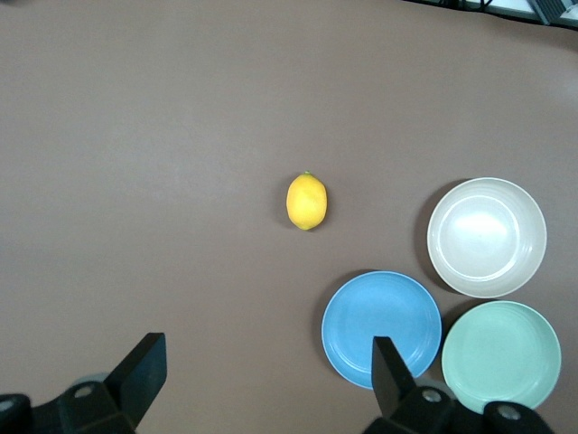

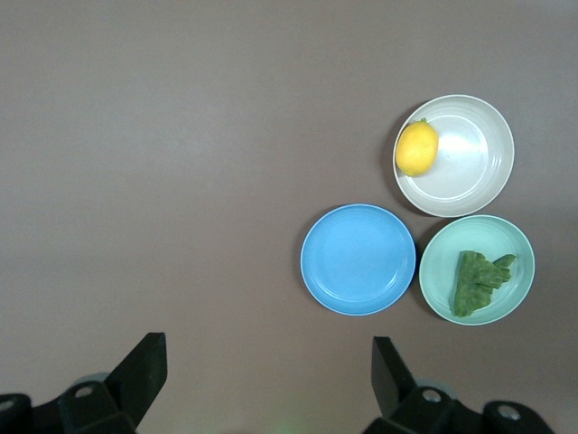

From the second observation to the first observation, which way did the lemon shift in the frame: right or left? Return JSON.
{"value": "left"}
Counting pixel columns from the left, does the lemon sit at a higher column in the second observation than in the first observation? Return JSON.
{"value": "yes"}
